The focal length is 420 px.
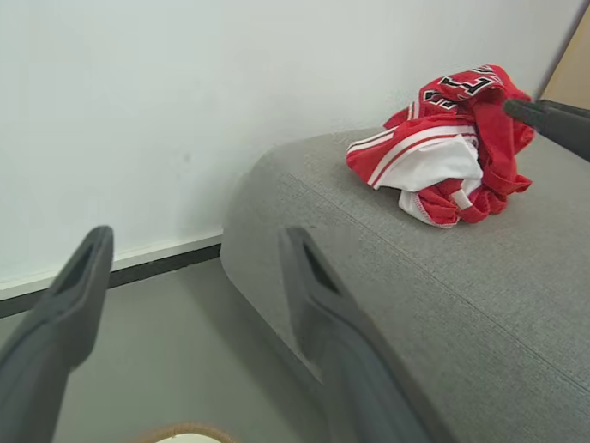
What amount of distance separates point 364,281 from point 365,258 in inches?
1.02

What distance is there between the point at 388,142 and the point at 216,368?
429 mm

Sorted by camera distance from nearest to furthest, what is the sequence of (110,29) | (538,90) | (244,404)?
(110,29) → (244,404) → (538,90)

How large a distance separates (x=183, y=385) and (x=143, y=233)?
0.887 feet

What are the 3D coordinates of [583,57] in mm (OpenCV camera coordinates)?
(777, -450, 1306)

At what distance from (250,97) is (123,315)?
1.444ft

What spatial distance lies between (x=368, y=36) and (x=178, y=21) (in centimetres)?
41.0

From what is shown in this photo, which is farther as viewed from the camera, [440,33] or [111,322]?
[440,33]

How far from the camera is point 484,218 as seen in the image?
550mm

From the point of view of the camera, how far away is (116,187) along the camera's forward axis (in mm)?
620

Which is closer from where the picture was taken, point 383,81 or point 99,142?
point 99,142

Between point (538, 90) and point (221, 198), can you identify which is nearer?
point (221, 198)

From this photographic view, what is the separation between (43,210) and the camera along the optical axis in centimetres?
55.2

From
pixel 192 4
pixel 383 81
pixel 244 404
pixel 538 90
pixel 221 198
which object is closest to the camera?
pixel 192 4

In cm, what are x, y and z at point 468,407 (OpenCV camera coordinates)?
(16.5, 18.0, 44.2)

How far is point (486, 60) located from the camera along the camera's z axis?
1.176 metres

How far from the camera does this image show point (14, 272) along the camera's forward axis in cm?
56.6

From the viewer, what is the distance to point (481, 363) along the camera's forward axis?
0.441m

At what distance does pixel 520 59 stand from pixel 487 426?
3.825 ft

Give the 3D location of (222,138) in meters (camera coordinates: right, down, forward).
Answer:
(-0.126, -0.146, 0.722)

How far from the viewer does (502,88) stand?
0.497 metres

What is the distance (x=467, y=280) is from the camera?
1.557 ft

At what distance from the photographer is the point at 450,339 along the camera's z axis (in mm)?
458
